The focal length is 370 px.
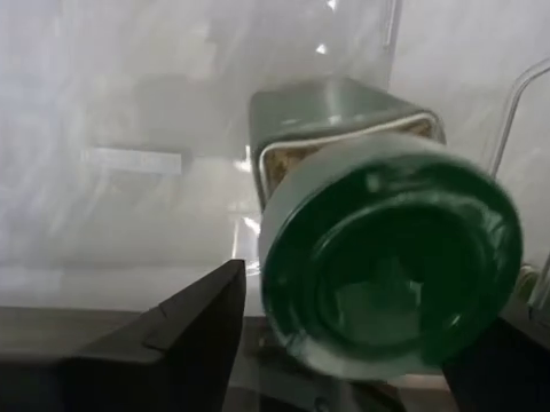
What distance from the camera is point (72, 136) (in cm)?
14.8

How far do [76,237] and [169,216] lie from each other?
4.1cm

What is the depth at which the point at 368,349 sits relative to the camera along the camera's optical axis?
0.219ft

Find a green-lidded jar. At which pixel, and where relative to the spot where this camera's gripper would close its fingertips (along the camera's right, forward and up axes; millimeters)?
[389,269], offset (2, -46, 9)

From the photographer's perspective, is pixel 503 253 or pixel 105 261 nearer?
pixel 503 253

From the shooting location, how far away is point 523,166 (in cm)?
16.9

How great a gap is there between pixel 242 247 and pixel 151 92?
0.077 meters

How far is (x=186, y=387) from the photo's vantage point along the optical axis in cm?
6.5

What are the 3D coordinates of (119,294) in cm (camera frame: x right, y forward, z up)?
(-7.4, 18.1, -4.2)

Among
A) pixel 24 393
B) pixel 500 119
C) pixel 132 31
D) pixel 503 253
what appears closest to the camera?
pixel 24 393

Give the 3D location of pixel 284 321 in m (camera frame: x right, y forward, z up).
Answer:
(0.002, 0.064, -0.020)

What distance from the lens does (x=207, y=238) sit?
0.172 m

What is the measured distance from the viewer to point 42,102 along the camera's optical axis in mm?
142

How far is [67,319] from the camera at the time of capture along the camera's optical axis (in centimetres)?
17.4

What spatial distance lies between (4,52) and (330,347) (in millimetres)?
147

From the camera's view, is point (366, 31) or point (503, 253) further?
point (366, 31)

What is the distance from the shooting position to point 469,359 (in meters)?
0.075
